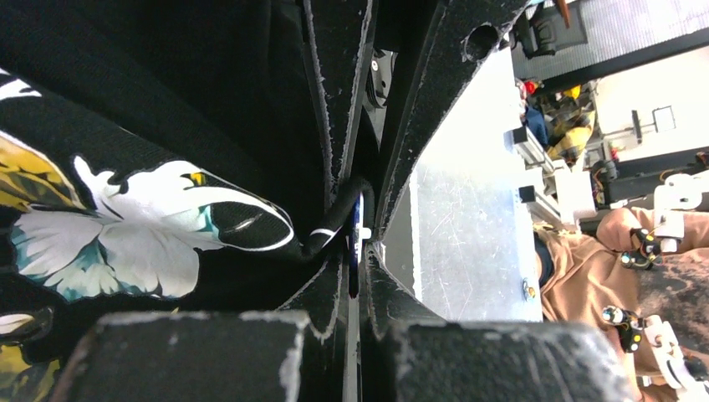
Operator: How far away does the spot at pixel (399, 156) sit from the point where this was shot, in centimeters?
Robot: 11.5 centimeters.
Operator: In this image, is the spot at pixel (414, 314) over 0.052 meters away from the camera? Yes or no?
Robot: Yes.
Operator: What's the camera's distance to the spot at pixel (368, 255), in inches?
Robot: 4.7 inches.
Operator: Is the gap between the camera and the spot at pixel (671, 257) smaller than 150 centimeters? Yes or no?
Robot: Yes.
